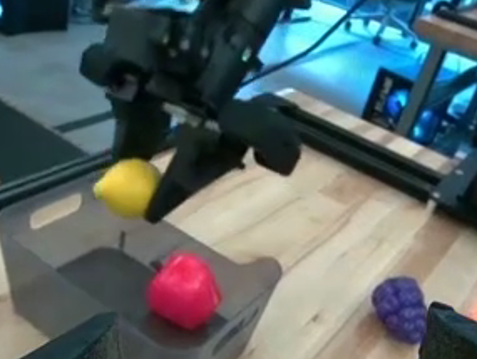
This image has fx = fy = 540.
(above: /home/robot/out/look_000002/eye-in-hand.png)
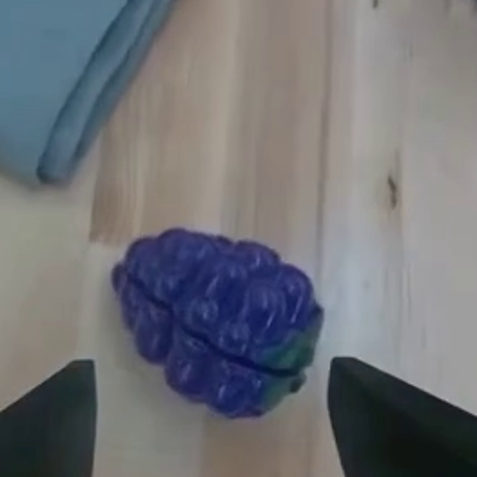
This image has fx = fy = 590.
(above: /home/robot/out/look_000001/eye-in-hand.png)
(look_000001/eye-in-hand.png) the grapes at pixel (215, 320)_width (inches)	2.5
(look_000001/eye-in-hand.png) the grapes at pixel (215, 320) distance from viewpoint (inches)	5.9
